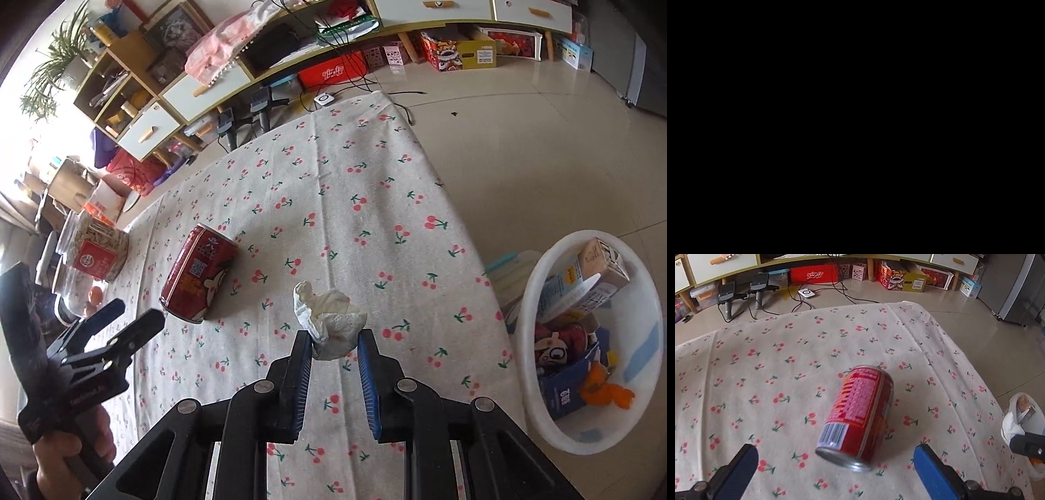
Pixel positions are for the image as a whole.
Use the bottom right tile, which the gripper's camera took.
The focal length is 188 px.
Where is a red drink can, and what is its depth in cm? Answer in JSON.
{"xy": [858, 417], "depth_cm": 14.0}
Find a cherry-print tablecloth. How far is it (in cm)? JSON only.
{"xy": [782, 373], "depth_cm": 21.8}
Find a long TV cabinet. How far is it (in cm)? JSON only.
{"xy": [813, 257], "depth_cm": 76.8}
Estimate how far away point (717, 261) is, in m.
0.61
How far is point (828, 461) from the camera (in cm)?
17.0
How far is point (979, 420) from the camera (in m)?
0.19
